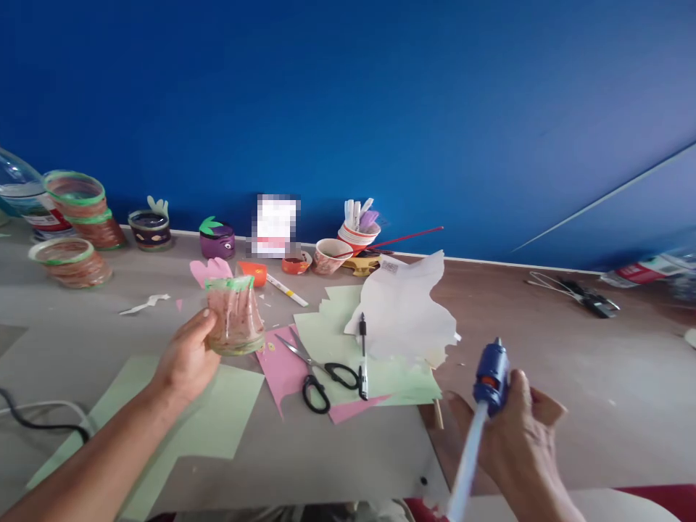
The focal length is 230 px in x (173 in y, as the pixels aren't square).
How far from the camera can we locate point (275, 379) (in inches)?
11.44

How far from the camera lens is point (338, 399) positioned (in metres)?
0.30

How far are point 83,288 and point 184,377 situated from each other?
28.3 cm

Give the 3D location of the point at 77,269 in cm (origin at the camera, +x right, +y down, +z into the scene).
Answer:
(-36.8, 1.5, 23.9)

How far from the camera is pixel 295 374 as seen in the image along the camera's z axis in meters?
0.30

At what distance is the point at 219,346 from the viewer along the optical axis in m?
0.23

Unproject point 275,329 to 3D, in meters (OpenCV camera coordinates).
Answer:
(-0.115, 0.144, 0.349)

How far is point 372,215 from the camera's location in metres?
0.47

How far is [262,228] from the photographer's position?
43.0 cm

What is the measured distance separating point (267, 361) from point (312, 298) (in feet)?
0.52

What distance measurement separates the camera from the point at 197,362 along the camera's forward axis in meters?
0.20

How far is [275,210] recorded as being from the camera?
17.00 inches

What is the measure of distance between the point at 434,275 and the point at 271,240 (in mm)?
340

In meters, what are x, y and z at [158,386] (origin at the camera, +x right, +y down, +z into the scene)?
(-0.174, 0.156, 0.179)

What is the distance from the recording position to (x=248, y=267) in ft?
1.20

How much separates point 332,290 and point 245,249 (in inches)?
8.00

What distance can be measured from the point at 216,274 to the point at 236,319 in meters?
0.09
